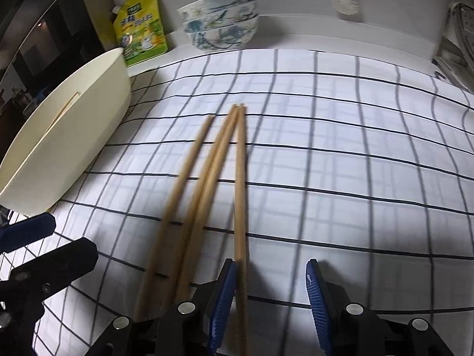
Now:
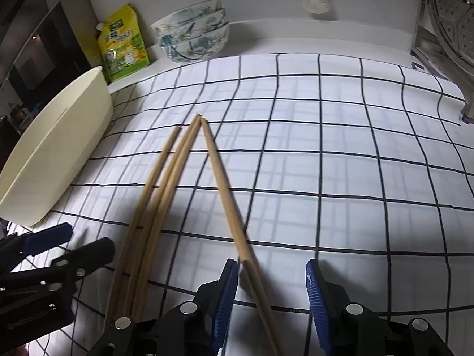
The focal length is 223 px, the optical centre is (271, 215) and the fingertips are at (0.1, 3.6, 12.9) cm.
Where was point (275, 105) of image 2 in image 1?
[316, 103]
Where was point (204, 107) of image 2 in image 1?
[239, 98]
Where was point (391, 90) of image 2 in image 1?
[424, 100]
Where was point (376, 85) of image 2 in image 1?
[410, 94]
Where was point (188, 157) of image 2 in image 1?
[228, 148]
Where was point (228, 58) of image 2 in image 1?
[263, 50]
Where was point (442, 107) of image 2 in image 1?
[467, 120]
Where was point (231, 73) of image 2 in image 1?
[265, 66]
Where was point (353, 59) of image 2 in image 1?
[389, 65]
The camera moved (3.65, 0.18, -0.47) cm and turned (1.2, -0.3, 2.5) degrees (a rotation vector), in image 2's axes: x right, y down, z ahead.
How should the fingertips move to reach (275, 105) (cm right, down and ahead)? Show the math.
In image 1: (316, 103)
Lens distortion: too large to triangulate
Estimated depth ≈ 20.5 cm
Right of the camera ≈ 0.4 cm
Down from the camera ≈ -11.1 cm
Offset = (right, down, depth) - fingertips = (0.4, -11.1, 20.5) - (0.1, 3.6, 12.9) = (0.3, -14.7, 7.6) cm
Between the fingers? no
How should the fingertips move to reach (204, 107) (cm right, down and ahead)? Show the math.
In image 1: (239, 98)
Lens distortion: too large to triangulate
Estimated depth ≈ 21.9 cm
Right of the camera ≈ -7.5 cm
Down from the camera ≈ -12.0 cm
Offset = (right, down, depth) - fingertips = (-7.5, -12.0, 21.9) - (0.1, 3.6, 12.9) = (-7.6, -15.6, 9.0) cm
Between the fingers? no
